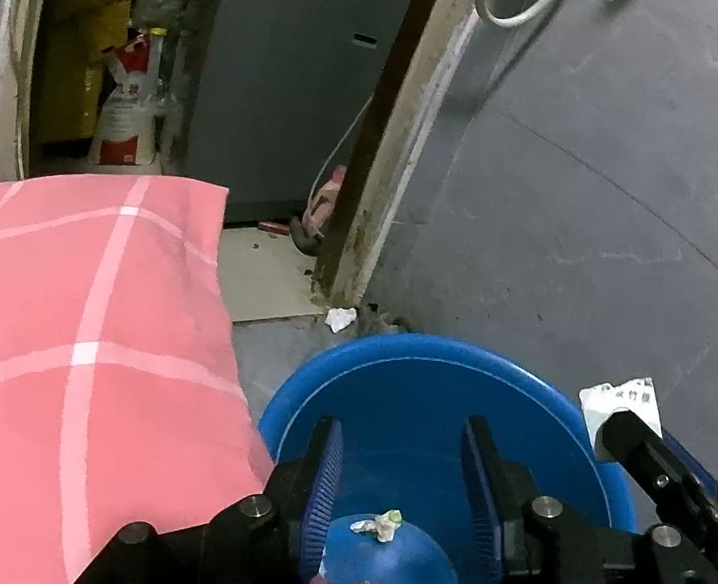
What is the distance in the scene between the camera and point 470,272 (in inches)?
31.38

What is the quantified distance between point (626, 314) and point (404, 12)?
0.938 m

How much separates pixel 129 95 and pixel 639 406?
1.557 meters

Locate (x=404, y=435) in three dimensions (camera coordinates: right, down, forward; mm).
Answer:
(42, 136, 375)

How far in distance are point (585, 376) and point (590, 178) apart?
0.315 metres

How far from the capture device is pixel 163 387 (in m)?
0.124

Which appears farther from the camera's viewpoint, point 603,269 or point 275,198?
point 275,198

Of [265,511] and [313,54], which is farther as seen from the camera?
[313,54]

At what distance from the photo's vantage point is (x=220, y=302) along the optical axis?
0.645 ft

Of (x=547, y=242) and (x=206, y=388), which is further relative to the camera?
(x=547, y=242)

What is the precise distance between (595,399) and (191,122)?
1.000 metres

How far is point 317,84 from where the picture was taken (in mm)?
976

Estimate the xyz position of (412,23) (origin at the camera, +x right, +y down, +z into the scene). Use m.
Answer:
(0.091, -0.532, 0.685)

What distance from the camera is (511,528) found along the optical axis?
0.219 feet

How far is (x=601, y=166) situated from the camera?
1.757 ft

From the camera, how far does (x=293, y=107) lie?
98.7cm

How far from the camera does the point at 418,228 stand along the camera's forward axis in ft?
3.002

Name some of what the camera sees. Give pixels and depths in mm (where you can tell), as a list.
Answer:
- grey fridge (287, 71): 909 mm
- pink checked tablecloth (24, 373)
- blue plastic basin (530, 407): 319 mm
- white scrap (341, 318): 950 mm
